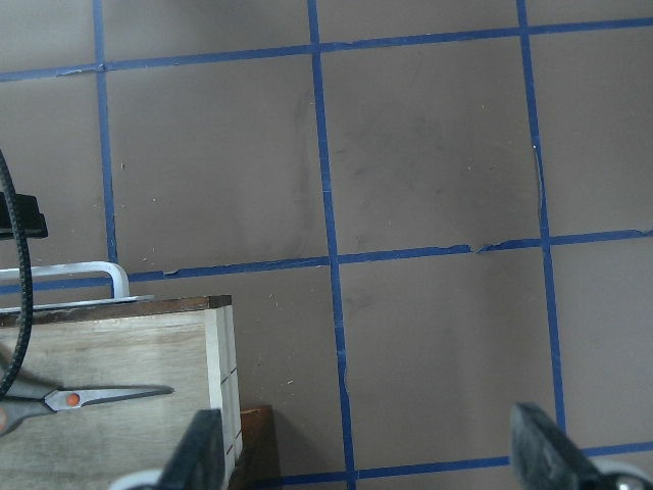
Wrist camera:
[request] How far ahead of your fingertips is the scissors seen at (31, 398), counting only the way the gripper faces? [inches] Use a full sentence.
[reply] The fingertips would come level with the scissors seen at (31, 398) after a forward move of 8.6 in.
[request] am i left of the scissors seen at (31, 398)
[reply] No.
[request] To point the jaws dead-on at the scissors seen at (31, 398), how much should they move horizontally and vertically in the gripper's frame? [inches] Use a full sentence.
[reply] The in-plane displacement from the gripper axis to the scissors seen at (31, 398) amounts to 10.2 in left and 3.6 in down.
